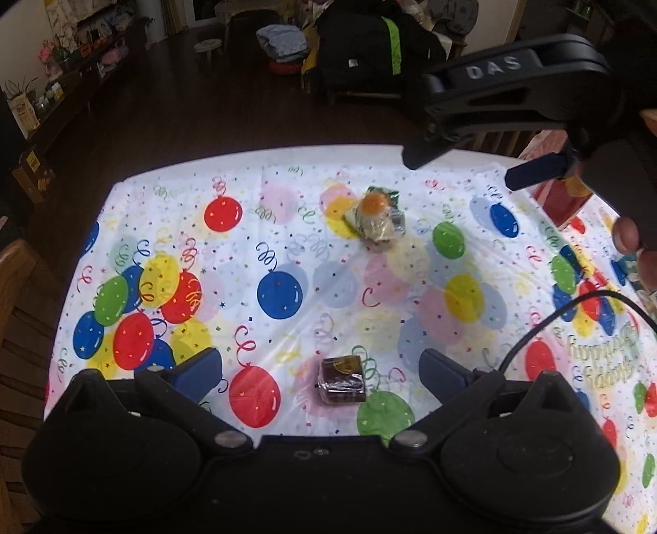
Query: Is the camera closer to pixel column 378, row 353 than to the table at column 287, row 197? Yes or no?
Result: Yes.
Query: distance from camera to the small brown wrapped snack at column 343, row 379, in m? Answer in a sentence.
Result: The distance between the lens and the small brown wrapped snack at column 343, row 379 is 0.203m.
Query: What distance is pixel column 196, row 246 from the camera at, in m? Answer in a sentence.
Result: Pixel column 196, row 246 has a depth from the camera of 0.280m.
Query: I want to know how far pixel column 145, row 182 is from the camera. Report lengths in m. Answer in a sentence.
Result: The distance from the camera to pixel column 145, row 182 is 0.323m.
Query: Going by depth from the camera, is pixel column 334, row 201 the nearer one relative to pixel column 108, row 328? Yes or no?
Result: No.
